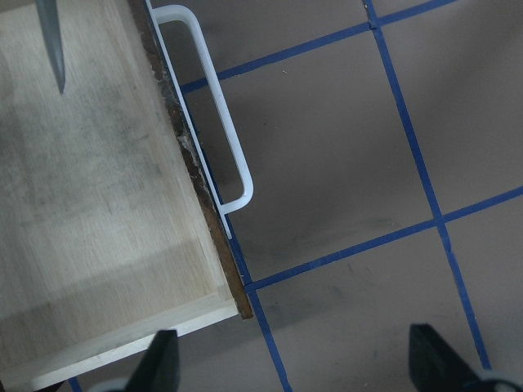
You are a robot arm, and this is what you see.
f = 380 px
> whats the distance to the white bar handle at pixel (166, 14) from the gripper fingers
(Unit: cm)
25.0cm
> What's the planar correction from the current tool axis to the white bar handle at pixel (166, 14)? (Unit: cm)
8.7cm to the left, then 18.3cm up
